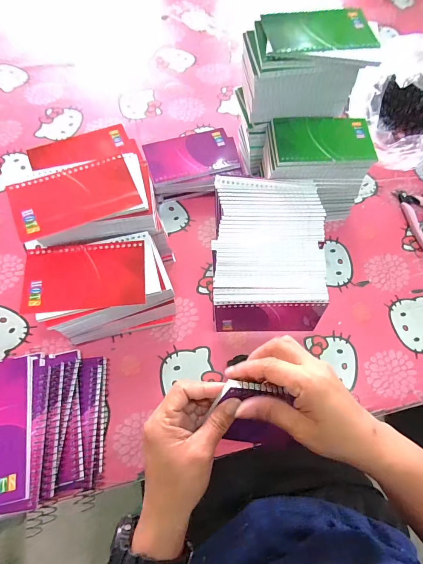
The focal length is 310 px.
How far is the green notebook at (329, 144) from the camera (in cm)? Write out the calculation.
Edge pixels: (273, 139), (372, 142)
Physical size ≈ 13.3 cm
Size in the image = √((372 − 273)² + (142 − 139)²) = 99 px
Distance from the camera = focal length × physical size / size in the image = 310 × 13.3 / 99 = 41.6 cm
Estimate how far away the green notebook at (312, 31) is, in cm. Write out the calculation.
Edge pixels: (264, 35), (370, 27)
Physical size ≈ 12.7 cm
Size in the image = √((370 − 264)² + (35 − 27)²) = 106 px
Distance from the camera = focal length × physical size / size in the image = 310 × 12.7 / 106 = 37.1 cm
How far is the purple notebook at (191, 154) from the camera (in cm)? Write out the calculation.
Edge pixels: (148, 166), (236, 146)
Physical size ≈ 13.7 cm
Size in the image = √((236 − 148)² + (166 − 146)²) = 90 px
Distance from the camera = focal length × physical size / size in the image = 310 × 13.7 / 90 = 47.2 cm
